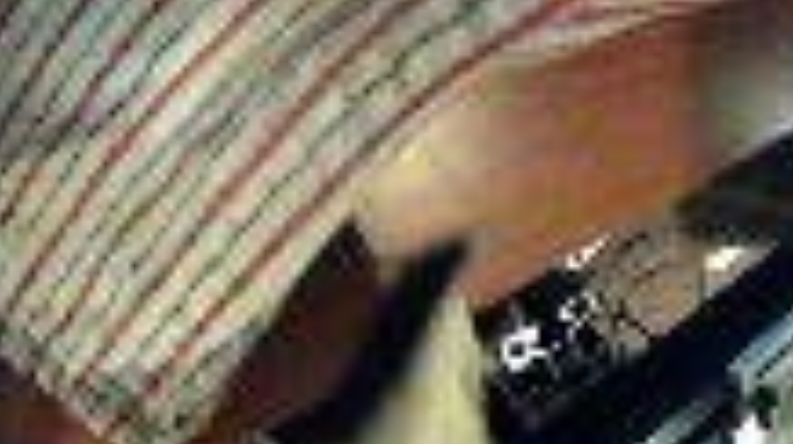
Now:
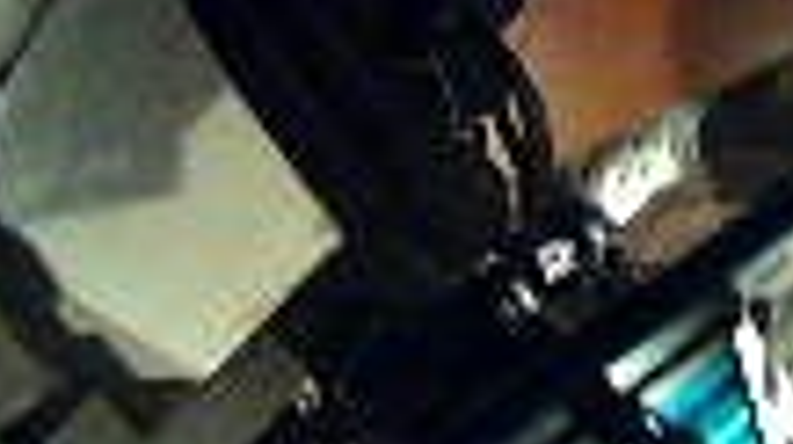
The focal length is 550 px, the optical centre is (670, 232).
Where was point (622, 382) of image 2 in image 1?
out of view
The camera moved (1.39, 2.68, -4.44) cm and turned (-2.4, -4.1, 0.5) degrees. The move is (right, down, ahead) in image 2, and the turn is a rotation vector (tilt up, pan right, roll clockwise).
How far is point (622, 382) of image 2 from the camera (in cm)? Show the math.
Match in image 1: out of view, so can't triangulate
Depth by eye ≈ 26.5 cm
